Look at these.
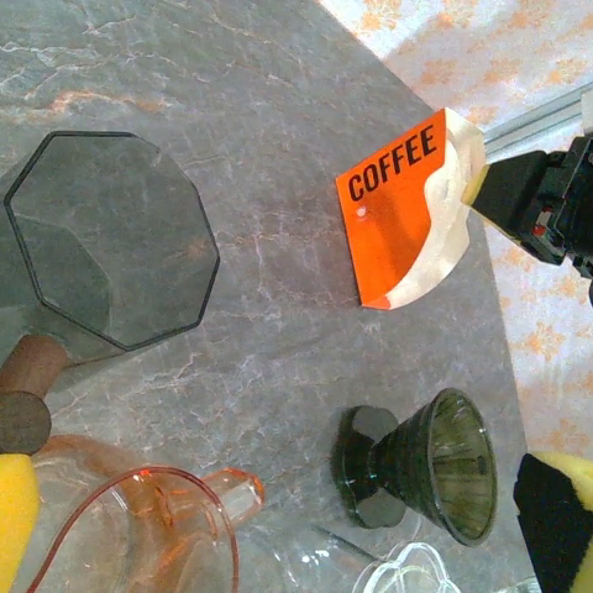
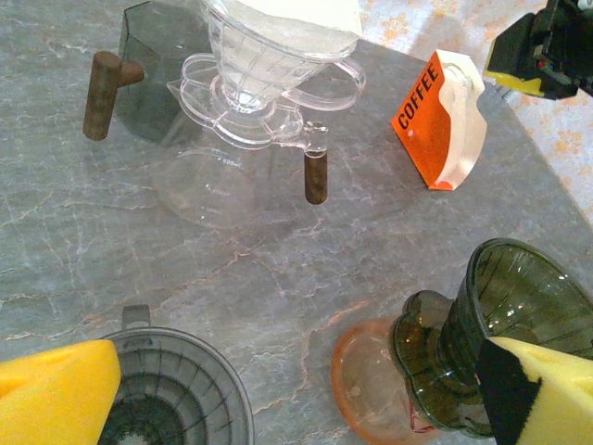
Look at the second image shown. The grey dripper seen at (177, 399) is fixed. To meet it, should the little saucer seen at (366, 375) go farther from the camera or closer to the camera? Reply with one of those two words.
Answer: Closer.
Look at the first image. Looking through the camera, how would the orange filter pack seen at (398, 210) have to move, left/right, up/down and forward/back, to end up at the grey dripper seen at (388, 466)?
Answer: Left 2.3 cm / down 19.5 cm / back 6.0 cm.
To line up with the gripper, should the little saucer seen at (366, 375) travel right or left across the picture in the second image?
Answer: Left.
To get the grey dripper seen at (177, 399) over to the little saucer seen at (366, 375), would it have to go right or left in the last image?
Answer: Right.
